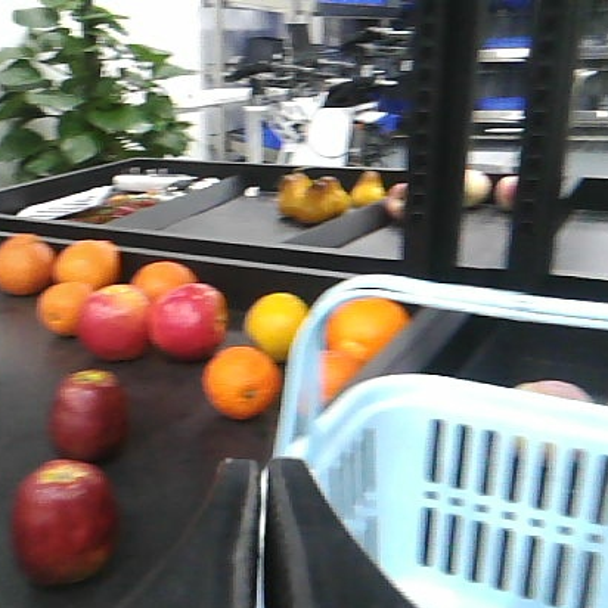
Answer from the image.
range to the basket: 44.5 cm
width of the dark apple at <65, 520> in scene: 6.9 cm
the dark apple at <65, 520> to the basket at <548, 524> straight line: 30.6 cm
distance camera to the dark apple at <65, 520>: 48.6 cm
